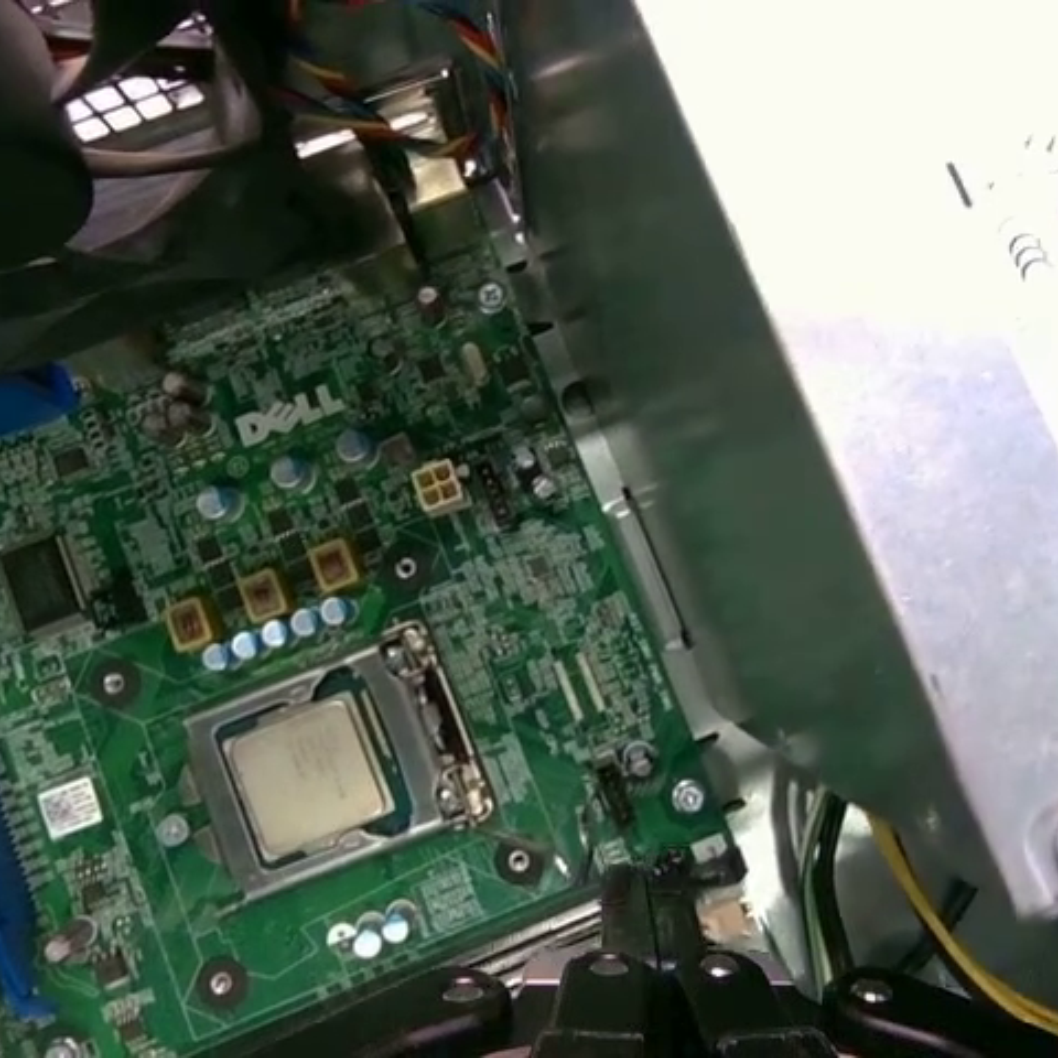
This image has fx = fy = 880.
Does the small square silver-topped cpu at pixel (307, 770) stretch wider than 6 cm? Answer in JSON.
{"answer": false}

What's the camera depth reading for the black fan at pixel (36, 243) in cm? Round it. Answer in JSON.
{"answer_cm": 13}

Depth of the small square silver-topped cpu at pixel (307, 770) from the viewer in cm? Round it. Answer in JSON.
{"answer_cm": 20}

